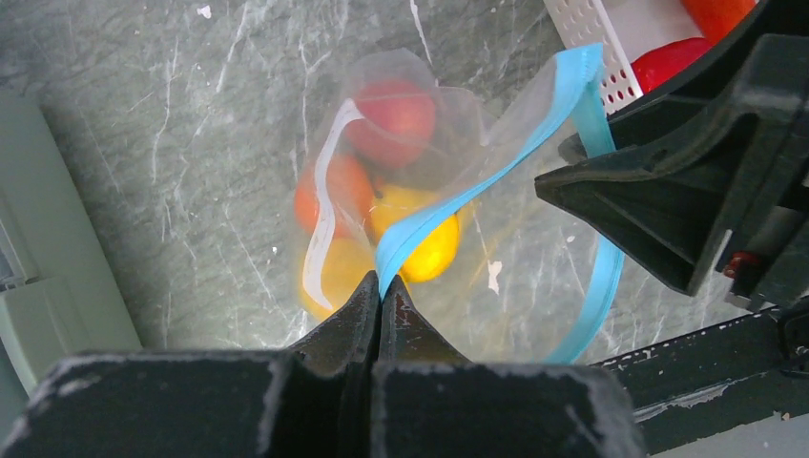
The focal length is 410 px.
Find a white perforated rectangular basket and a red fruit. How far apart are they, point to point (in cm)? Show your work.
White perforated rectangular basket: pixel (635, 26), depth ≈ 37.8 cm
Red fruit: pixel (394, 104), depth ≈ 36.9 cm
Offset in the image plane ≈ 23.7 cm
Depth offset = 37.8 - 36.9 = 0.9 cm
Total distance = √(offset in the image plane² + depth offset²) = √(23.7² + 0.9²) = 23.7 cm
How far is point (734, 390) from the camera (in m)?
0.427
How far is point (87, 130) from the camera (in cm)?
37.1
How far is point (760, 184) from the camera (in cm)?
10.5
